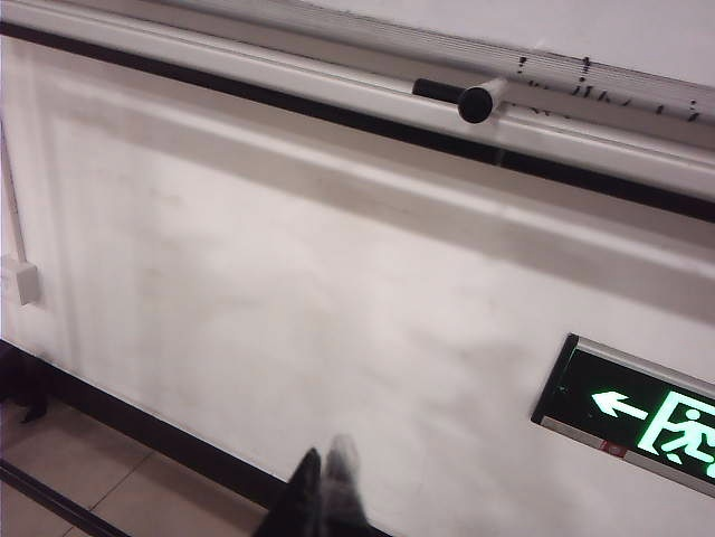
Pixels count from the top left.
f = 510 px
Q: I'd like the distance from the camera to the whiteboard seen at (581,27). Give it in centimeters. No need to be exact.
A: 30 cm
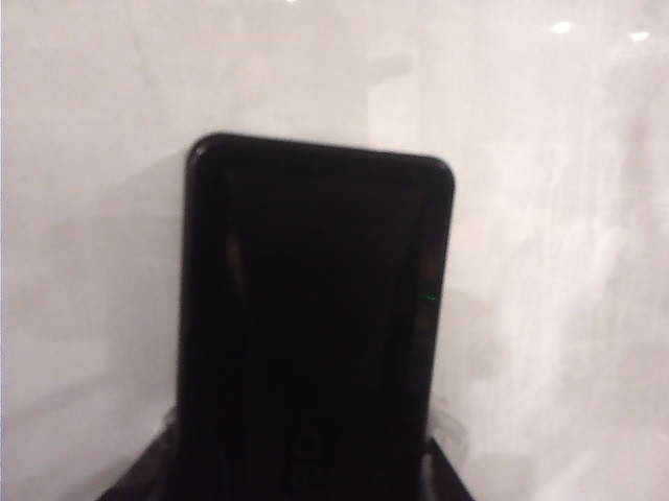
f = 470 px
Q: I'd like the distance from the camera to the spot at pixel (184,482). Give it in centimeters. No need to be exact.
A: 9 cm
